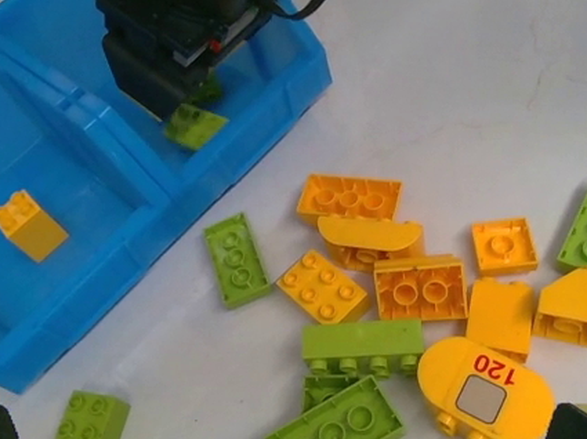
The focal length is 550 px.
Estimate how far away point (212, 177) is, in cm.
36.7
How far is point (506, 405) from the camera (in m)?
0.250
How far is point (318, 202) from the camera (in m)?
0.355
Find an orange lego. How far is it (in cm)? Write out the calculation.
Pixel: (29, 225)
Edge pixels: (5, 203), (53, 251)
Size in pixels = sqrt((53 - 5)**2 + (251 - 203)**2) = 68 px
Physical size ~ 4.9 cm
Distance = focal length * physical size / size in pixels = 550 * 4.9 / 68 = 39.6 cm
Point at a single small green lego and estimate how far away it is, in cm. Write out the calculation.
Pixel: (93, 423)
Edge pixels: (64, 412), (122, 432)
Size in pixels = sqrt((122 - 64)**2 + (432 - 412)**2) = 61 px
Physical size ~ 3.7 cm
Distance = focal length * physical size / size in pixels = 550 * 3.7 / 61 = 33.4 cm
